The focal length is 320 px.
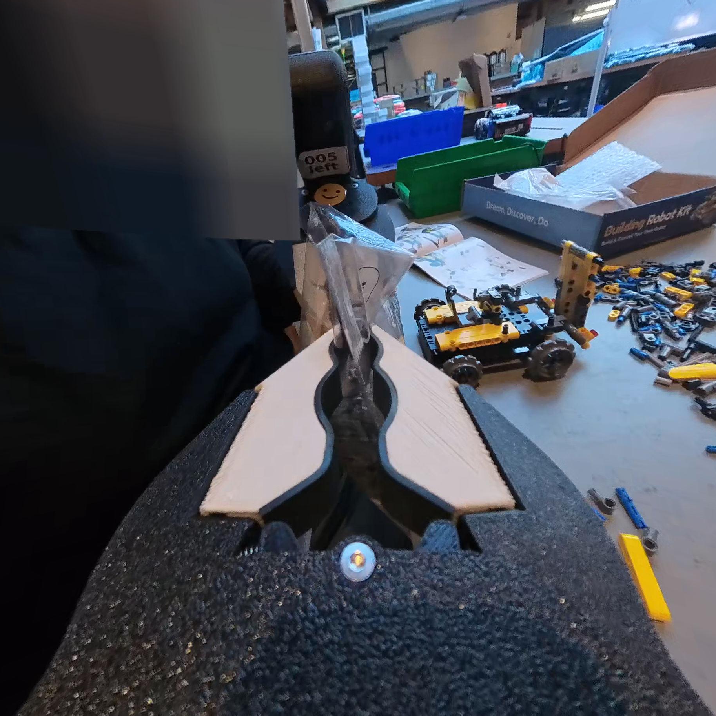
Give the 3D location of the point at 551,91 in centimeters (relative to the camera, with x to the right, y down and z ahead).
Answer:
(182.5, -250.2, 297.0)

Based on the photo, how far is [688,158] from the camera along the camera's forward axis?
50.1cm

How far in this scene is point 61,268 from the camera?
0.202 meters

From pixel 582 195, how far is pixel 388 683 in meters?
0.573

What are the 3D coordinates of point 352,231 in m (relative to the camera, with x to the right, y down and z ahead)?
(-0.002, -0.054, 0.137)

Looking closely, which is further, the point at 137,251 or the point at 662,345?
the point at 662,345

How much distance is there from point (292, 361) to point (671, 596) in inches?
8.85

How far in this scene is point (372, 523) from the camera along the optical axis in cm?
21.7

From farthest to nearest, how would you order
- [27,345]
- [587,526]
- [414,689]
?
[27,345], [587,526], [414,689]

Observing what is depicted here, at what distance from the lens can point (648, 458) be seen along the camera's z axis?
216 mm

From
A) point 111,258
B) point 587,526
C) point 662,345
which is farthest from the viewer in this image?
point 662,345

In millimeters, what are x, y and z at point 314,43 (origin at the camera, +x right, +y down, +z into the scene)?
(-551, -3976, 4032)

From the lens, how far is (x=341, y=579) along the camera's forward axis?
50 millimetres

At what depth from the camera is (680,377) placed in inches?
9.99

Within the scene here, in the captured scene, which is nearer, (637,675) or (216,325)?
(637,675)

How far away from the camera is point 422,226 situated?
0.641 meters

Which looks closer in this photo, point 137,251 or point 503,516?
point 503,516

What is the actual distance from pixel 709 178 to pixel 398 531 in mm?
659

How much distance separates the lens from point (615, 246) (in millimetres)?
419

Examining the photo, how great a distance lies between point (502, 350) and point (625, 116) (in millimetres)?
730

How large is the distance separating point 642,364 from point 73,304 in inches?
17.47

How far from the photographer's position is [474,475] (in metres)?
0.070

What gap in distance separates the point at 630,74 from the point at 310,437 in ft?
13.123
